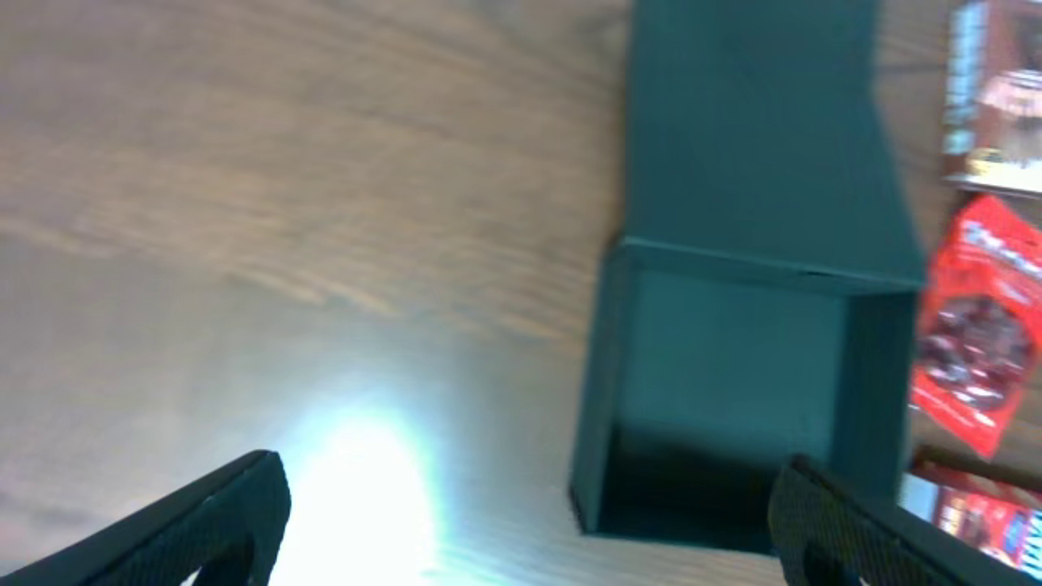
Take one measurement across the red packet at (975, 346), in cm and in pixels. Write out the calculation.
True size: about 17.5 cm
Edge pixels: (954, 434), (1010, 210)
Size in the image = sqrt((1010 - 954)^2 + (434 - 210)^2) = 231 px
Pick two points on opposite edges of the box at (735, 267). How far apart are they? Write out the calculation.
True size: about 20.1 cm
Edge pixels: (607, 252), (917, 290)
Size in the image = sqrt((917 - 607)^2 + (290 - 252)^2) = 312 px
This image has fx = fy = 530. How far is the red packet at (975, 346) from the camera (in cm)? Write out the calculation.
Depth = focal length * true size / size in the image = 530 * 17.5 / 231 = 40.2 cm
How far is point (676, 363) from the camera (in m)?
0.403
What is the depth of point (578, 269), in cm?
40.4
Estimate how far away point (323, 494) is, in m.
0.393
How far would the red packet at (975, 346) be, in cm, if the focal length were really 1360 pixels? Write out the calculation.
Depth = focal length * true size / size in the image = 1360 * 17.5 / 231 = 103.0 cm
